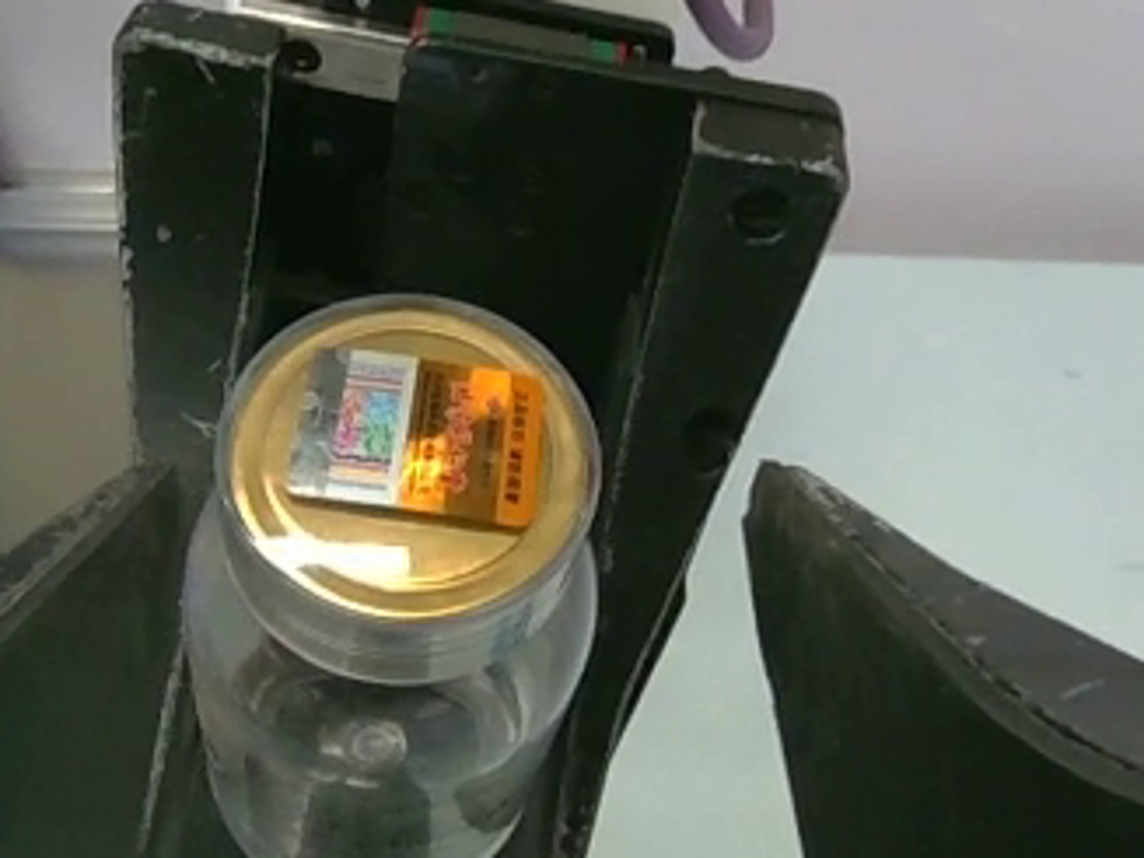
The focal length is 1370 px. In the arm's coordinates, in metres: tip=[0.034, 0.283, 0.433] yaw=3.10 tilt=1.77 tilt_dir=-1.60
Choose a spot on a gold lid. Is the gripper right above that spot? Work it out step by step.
Gold lid: at (393, 565)
Spot straight below the gripper: (463, 487)
Gap right in the image ≈ -0.006 m
Gap up in the image ≈ -0.014 m
Image right, in the arm's axes = (cos(yaw), sin(yaw)) = (cos(3.10), sin(3.10)) = (-0.999, 0.042)
Image up, in the arm's axes = (-sin(yaw), cos(yaw)) = (-0.042, -0.999)
Move = gap right × image right + gap up × image up = -0.006 × (-0.999, 0.042) + (-0.014) × (-0.042, -0.999) = (0.007, 0.014) m
New position = tip + move = (0.034, 0.283) + (0.007, 0.014) = (0.041, 0.297) m
Distance to move = √(0.007² + 0.014²) = 0.016 m
Lined up (within 0.02 m)? 0.016 < 0.02, so yes
